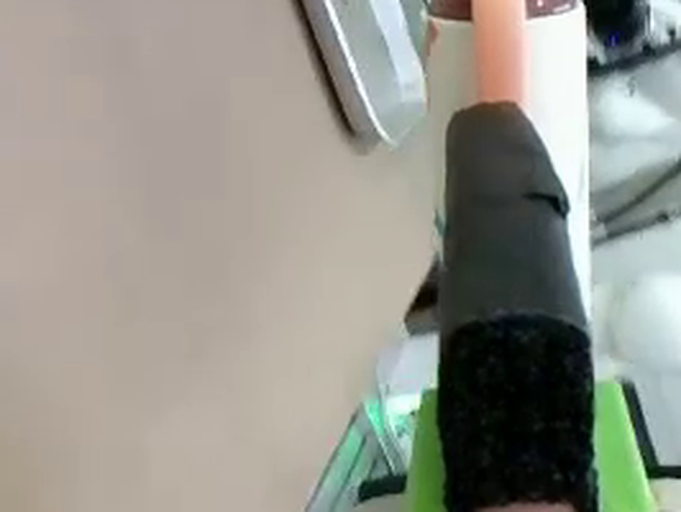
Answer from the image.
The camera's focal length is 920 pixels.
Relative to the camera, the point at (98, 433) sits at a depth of 376 millimeters.
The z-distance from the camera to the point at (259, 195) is 606 millimeters.
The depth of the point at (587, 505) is 106 millimeters.
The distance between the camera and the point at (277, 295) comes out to 588 millimeters.
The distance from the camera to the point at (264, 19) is 697 millimeters.
